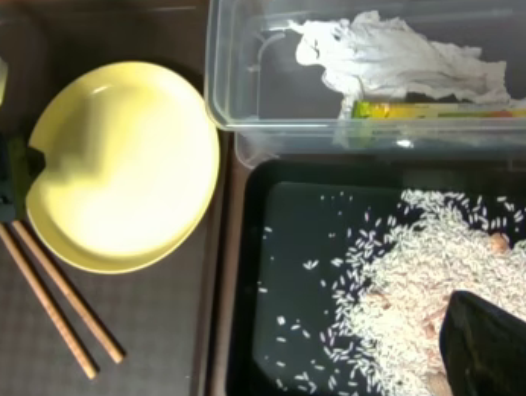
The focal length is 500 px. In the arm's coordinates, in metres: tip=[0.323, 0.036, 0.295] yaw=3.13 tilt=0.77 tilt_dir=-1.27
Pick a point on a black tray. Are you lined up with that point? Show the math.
Black tray: at (288, 230)
Where the gripper would land if it went straight down: (308, 311)
Offset right in the image ≈ -0.012 m
Offset up in the image ≈ 0.061 m
Image right, in the arm's axes = (cos(yaw), sin(yaw)) = (cos(3.13), sin(3.13)) = (-1.000, 0.012)
Image up, in the arm's axes = (-sin(yaw), cos(yaw)) = (-0.012, -1.000)
Move = offset right · image right + offset up · image up = -0.012 · (-1.000, 0.012) + 0.061 · (-0.012, -1.000) = (0.011, -0.061) m
Goal = tip + move = (0.323, 0.036) + (0.011, -0.061) = (0.334, -0.025) m
Distance to move = √(0.011² + (-0.061)²) = 0.062 m
Lined up (within 0.02 m)? 0.062 ≥ 0.02, so no
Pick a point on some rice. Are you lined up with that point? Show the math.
Rice: at (412, 279)
Where the gripper would land if it went straight down: (308, 311)
Offset right in the image ≈ 0.075 m
Offset up in the image ≈ 0.022 m
Image right, in the arm's axes = (cos(yaw), sin(yaw)) = (cos(3.13), sin(3.13)) = (-1.000, 0.012)
Image up, in the arm's axes = (-sin(yaw), cos(yaw)) = (-0.012, -1.000)
Move = offset right · image right + offset up · image up = 0.075 · (-1.000, 0.012) + 0.022 · (-0.012, -1.000) = (-0.075, -0.021) m
Goal = tip + move = (0.323, 0.036) + (-0.075, -0.021) = (0.248, 0.015) m
Distance to move = √((-0.075)² + (-0.021)²) = 0.078 m
Lined up (within 0.02 m)? 0.078 ≥ 0.02, so no
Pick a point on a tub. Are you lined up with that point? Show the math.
Tub: at (233, 47)
Where the gripper would land if it went straight down: (308, 311)
Offset right in the image ≈ -0.034 m
Offset up in the image ≈ 0.176 m
Image right, in the arm's axes = (cos(yaw), sin(yaw)) = (cos(3.13), sin(3.13)) = (-1.000, 0.012)
Image up, in the arm's axes = (-sin(yaw), cos(yaw)) = (-0.012, -1.000)
Move = offset right · image right + offset up · image up = -0.034 · (-1.000, 0.012) + 0.176 · (-0.012, -1.000) = (0.032, -0.176) m
Goal = tip + move = (0.323, 0.036) + (0.032, -0.176) = (0.355, -0.140) m
Distance to move = √(0.032² + (-0.176)²) = 0.179 m
Lined up (within 0.02 m)? 0.179 ≥ 0.02, so no
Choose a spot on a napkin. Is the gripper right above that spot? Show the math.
Napkin: at (396, 52)
Where the gripper would land if it went straight down: (308, 311)
Offset right in the image ≈ 0.079 m
Offset up in the image ≈ 0.189 m
Image right, in the arm's axes = (cos(yaw), sin(yaw)) = (cos(3.13), sin(3.13)) = (-1.000, 0.012)
Image up, in the arm's axes = (-sin(yaw), cos(yaw)) = (-0.012, -1.000)
Move = offset right · image right + offset up · image up = 0.079 · (-1.000, 0.012) + 0.189 · (-0.012, -1.000) = (-0.081, -0.188) m
Goal = tip + move = (0.323, 0.036) + (-0.081, -0.188) = (0.242, -0.152) m
Distance to move = √((-0.081)² + (-0.188)²) = 0.205 m
Lined up (within 0.02 m)? 0.205 ≥ 0.02, so no
